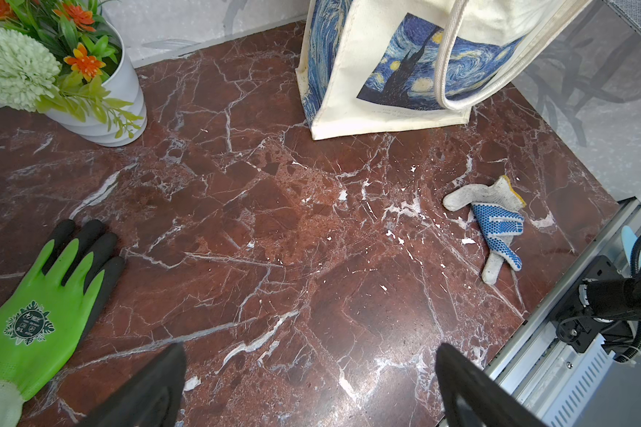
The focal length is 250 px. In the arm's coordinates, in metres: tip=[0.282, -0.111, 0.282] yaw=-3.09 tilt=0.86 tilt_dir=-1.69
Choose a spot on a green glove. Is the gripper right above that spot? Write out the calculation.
Green glove: at (23, 346)
Where the gripper would land: (277, 332)
Offset right in the picture ≈ -0.283 m
Offset up in the picture ≈ -0.009 m
Picture right, in the arm's axes = (cos(yaw), sin(yaw)) = (cos(-3.09), sin(-3.09)) = (-0.999, -0.052)
Picture up, in the arm's axes = (-sin(yaw), cos(yaw)) = (0.052, -0.999)
Move = offset right * picture right + offset up * picture up = -0.283 * (-0.999, -0.052) + (-0.009) * (0.052, -0.999) = (0.282, 0.024) m
Goal = tip + move = (0.282, -0.111) + (0.282, 0.024) = (0.564, -0.087) m
Distance to move = sqrt(0.282^2 + 0.024^2) = 0.283 m
Lined up (within 0.02 m)? 0.283 >= 0.02, so no
